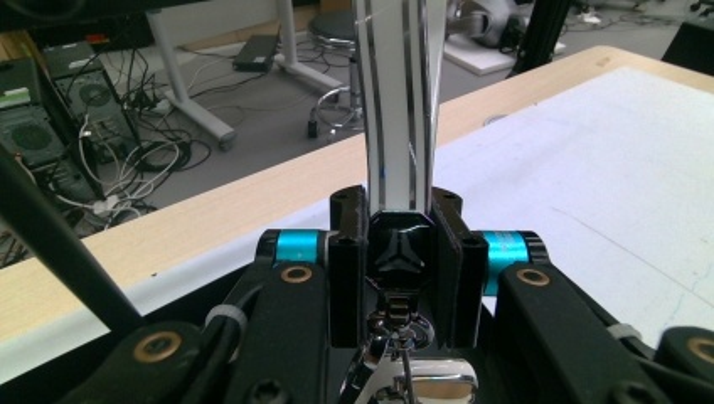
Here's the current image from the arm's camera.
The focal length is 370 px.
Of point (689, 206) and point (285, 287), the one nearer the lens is point (285, 287).
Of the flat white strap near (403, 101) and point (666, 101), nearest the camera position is the flat white strap near (403, 101).
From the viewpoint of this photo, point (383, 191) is 98 mm away.
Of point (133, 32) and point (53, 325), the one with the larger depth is point (133, 32).
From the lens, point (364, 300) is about 81 mm away.
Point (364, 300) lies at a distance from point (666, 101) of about 499 mm.
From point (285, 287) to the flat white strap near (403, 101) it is 56 mm.
